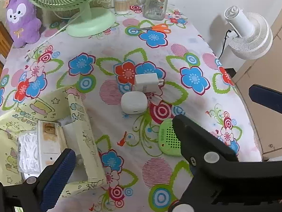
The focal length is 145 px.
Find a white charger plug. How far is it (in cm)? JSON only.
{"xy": [146, 83], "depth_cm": 28.0}
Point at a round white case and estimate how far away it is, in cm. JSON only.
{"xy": [133, 103], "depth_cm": 28.0}
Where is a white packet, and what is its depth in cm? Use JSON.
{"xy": [29, 153], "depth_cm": 22.6}
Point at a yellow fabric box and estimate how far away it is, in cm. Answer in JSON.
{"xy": [83, 134], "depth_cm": 18.4}
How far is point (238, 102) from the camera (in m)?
0.307
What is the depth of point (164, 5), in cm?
36.9
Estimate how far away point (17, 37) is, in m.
0.341
